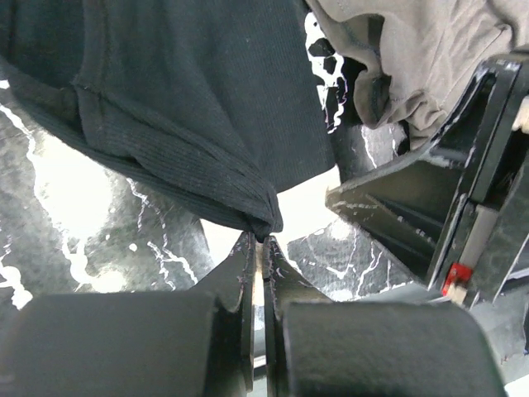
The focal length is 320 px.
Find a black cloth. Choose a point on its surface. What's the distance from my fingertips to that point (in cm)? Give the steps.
Where the fingertips would meet: pixel (261, 243), depth ≈ 14.9 cm
Black cloth: pixel (190, 95), depth ≈ 16.0 cm
Ahead = object depth − fingertip depth = 16.0 − 14.9 = 1.1 cm
Right of the fingertips ≈ -3.6 cm
Down from the fingertips ≈ -7.2 cm
Distance = √(ahead² + right² + down²) = √(1.1² + (-3.6)² + (-7.2)²) = 8.1 cm
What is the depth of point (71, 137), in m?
0.158
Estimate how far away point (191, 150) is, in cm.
14.9
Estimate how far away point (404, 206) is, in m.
0.160
